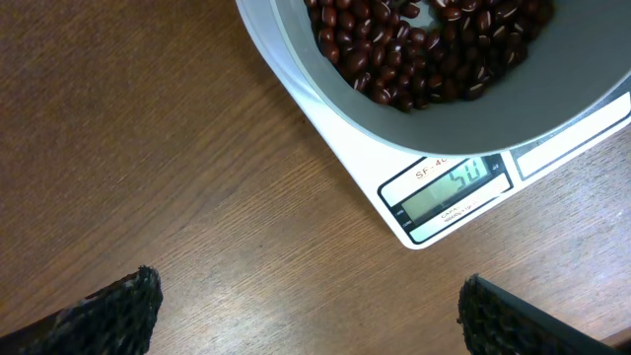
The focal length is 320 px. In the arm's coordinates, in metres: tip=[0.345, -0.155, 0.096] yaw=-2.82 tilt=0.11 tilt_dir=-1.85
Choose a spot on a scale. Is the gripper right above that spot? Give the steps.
Scale: pixel (428, 192)
Where the gripper would land: (304, 171)
Error right in the image ≈ 0.070 m
Error up in the image ≈ -0.008 m
Image right, in the arm's axes = (cos(yaw), sin(yaw)) = (cos(-2.82), sin(-2.82)) = (-0.949, -0.316)
Image up, in the arm's axes = (-sin(yaw), cos(yaw)) = (0.316, -0.949)
Move = error right × image right + error up × image up = 0.070 × (-0.949, -0.316) + (-0.008) × (0.316, -0.949) = (-0.069, -0.015) m
New position = tip + move = (0.345, -0.155) + (-0.069, -0.015) = (0.276, -0.170) m
Length of the move = √((-0.069)² + (-0.015)²) = 0.071 m
Lined up (within 0.02 m)? 0.071 ≥ 0.02, so no
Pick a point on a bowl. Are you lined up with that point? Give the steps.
Bowl: pixel (575, 68)
Where the gripper would land: (304, 171)
Error right in the image ≈ 0.087 m
Error up in the image ≈ 0.063 m
Image right, in the arm's axes = (cos(yaw), sin(yaw)) = (cos(-2.82), sin(-2.82)) = (-0.949, -0.316)
Image up, in the arm's axes = (-sin(yaw), cos(yaw)) = (0.316, -0.949)
Move = error right × image right + error up × image up = 0.087 × (-0.949, -0.316) + 0.063 × (0.316, -0.949) = (-0.063, -0.087) m
New position = tip + move = (0.345, -0.155) + (-0.063, -0.087) = (0.282, -0.242) m
Length of the move = √((-0.063)² + (-0.087)²) = 0.107 m
Lined up (within 0.02 m)? 0.107 ≥ 0.02, so no
